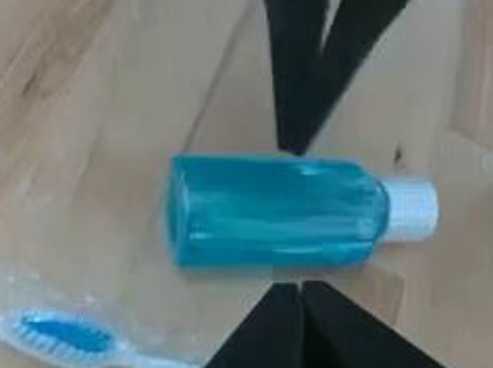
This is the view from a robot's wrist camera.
1. Numbering the items starting from the image's right edge, which gets number 1, the bottle at x=265, y=211 or the white cap at x=412, y=196?
The white cap.
2. Sliding the white cap at x=412, y=196 straight sideways in the image until it meets the bottle at x=265, y=211, which direction would it travel: left or right?
Left.
